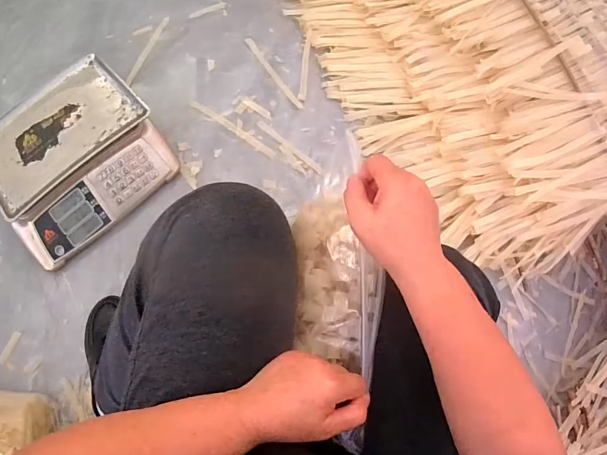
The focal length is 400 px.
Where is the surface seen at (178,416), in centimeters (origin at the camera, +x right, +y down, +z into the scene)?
(-10.4, 15.6, 29.5)

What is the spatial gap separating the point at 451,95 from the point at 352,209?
2.377 feet

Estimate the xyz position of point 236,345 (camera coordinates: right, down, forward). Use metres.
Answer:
(-0.061, 0.107, 0.350)

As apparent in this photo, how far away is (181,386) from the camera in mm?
327

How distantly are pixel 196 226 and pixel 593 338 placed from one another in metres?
1.22

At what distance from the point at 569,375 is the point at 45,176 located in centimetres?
133.4

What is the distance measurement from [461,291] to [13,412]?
663 mm

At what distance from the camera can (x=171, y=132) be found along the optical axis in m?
0.82

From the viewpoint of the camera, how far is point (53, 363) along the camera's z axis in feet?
1.99

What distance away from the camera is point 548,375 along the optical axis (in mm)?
847

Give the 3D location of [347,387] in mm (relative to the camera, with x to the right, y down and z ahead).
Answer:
(40, 140, 331)

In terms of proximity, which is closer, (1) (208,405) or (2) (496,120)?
(1) (208,405)

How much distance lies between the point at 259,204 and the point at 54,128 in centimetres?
52.5

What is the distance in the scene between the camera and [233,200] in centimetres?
41.1

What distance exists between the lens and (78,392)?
0.60 meters

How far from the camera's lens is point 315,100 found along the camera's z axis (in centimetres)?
93.4

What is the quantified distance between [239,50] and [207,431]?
893mm

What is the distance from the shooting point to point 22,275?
64.0 centimetres

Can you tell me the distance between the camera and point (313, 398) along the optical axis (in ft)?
1.02

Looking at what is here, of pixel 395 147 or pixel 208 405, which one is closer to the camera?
pixel 208 405
